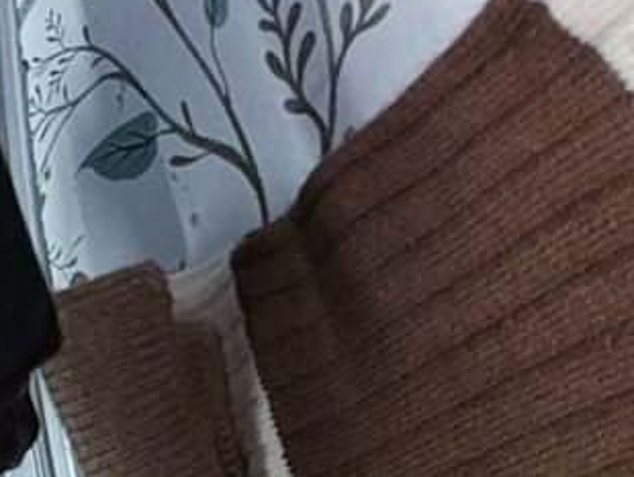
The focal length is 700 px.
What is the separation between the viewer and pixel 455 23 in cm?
9.5

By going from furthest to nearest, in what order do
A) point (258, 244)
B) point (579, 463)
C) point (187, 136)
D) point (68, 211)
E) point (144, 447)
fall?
point (68, 211), point (187, 136), point (258, 244), point (144, 447), point (579, 463)

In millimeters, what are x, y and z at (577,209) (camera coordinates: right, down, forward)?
(28, -3, 73)

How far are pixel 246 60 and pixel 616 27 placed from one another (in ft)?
0.228

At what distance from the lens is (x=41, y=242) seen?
0.559 ft

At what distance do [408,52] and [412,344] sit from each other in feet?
0.142

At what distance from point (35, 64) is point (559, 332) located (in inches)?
6.93

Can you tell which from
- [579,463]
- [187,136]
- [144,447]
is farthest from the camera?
[187,136]

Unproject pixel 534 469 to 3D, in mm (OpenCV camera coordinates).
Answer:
(24, 24, 70)

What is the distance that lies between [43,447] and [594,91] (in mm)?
144

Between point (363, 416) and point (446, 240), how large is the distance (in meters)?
0.025

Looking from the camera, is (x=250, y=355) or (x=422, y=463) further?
(x=250, y=355)

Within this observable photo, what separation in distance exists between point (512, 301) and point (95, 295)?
0.055 m

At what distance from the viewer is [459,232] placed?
82mm

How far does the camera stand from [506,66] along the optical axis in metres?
0.083

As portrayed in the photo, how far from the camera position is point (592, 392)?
6.8cm

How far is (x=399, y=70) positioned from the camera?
0.332 ft

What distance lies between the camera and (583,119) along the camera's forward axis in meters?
0.074

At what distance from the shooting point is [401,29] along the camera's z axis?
0.102 meters

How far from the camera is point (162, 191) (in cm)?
13.6

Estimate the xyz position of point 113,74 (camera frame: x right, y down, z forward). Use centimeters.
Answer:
(-4.8, -4.0, 15.9)

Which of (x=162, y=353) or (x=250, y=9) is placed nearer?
(x=162, y=353)

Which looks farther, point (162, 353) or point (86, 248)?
point (86, 248)
